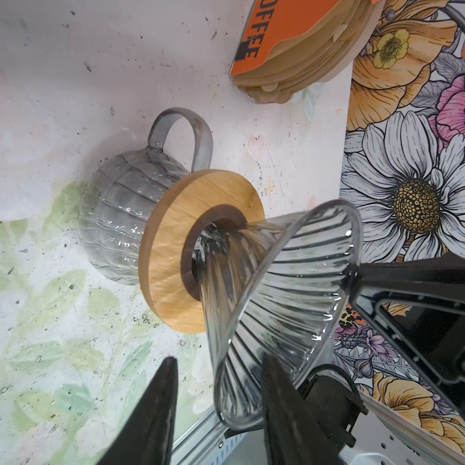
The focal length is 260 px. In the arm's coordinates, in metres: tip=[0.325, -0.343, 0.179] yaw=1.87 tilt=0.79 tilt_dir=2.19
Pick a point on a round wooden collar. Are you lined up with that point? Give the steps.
Round wooden collar: pixel (213, 196)
Where the gripper would land if lowered vertically: (215, 371)
Gap right in the image ~ 0.051 m
Gap up in the image ~ 0.049 m
Image right, in the arm's axes = (cos(yaw), sin(yaw)) = (cos(1.87), sin(1.87)) = (-0.295, 0.956)
Image up, in the arm's axes = (-sin(yaw), cos(yaw)) = (-0.956, -0.295)
Move = gap right * image right + gap up * image up = 0.051 * (-0.295, 0.956) + 0.049 * (-0.956, -0.295) = (-0.062, 0.034) m
New position = tip + move = (0.325, -0.343) + (-0.062, 0.034) = (0.263, -0.309) m
Length of the move = sqrt((-0.062)**2 + 0.034**2) = 0.071 m
Lined up (within 0.02 m)? 0.071 >= 0.02, so no
